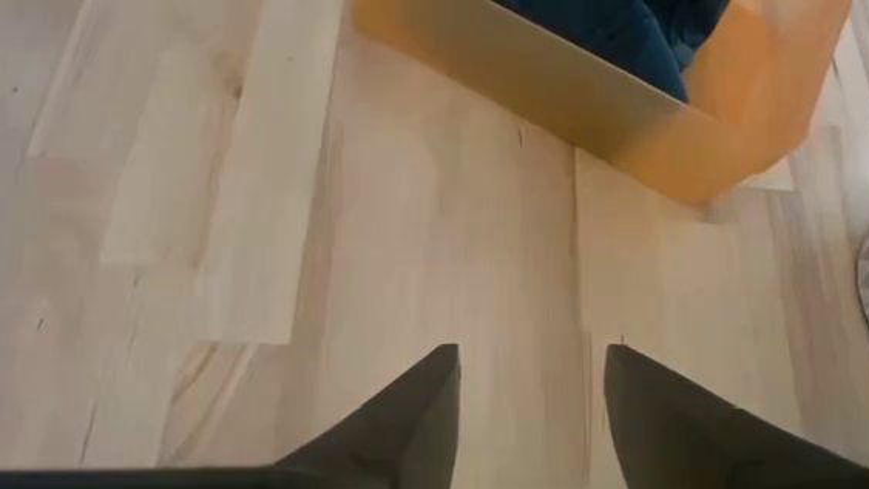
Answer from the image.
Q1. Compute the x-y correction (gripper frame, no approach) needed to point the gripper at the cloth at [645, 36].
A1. Right: 6.1 centimeters and up: 8.1 centimeters

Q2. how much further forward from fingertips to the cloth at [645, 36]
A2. 16.4 centimeters

